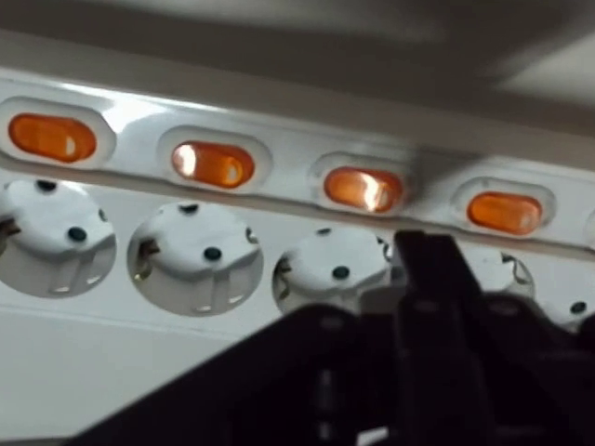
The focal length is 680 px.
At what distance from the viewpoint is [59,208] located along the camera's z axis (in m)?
0.185

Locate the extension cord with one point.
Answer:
(289,184)

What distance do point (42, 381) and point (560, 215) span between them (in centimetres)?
19.9

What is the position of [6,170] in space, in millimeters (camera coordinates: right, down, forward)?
(-73, -13, 171)

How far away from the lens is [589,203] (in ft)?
0.602

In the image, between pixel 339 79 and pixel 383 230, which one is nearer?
pixel 383 230

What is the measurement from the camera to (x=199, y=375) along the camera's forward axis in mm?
106

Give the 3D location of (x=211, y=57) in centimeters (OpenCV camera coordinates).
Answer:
(-2.5, -4.9, 20.0)

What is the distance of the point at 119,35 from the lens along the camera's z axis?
0.197 meters

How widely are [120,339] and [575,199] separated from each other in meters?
0.167

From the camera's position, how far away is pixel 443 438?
0.086 meters

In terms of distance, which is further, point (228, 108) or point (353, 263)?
point (353, 263)

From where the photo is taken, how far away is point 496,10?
0.650ft

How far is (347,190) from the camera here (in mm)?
179

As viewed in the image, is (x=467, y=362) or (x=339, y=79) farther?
(x=339, y=79)

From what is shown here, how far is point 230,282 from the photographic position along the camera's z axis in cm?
19.8

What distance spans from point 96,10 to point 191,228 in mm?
68
